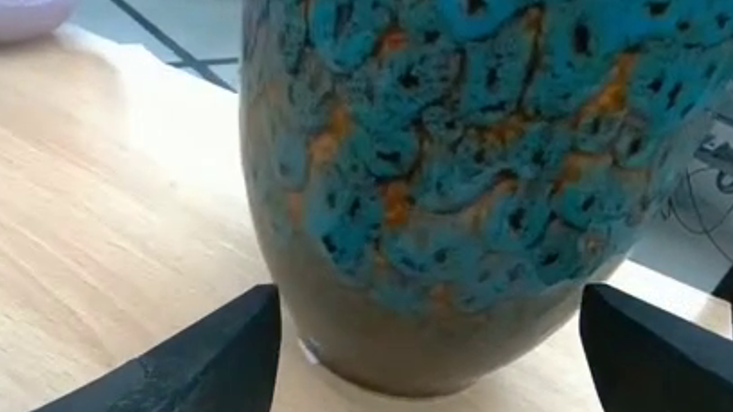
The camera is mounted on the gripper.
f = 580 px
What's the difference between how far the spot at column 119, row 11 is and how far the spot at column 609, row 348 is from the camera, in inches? about 121.4 in
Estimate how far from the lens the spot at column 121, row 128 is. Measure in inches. about 9.1 in
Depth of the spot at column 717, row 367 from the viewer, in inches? about 2.7 in
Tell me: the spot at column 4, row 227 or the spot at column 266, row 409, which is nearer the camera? the spot at column 266, row 409
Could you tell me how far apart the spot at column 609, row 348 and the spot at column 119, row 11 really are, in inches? about 139.7 in
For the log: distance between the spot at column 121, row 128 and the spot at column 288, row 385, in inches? about 5.5 in
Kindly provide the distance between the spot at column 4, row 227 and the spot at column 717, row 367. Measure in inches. about 7.2 in
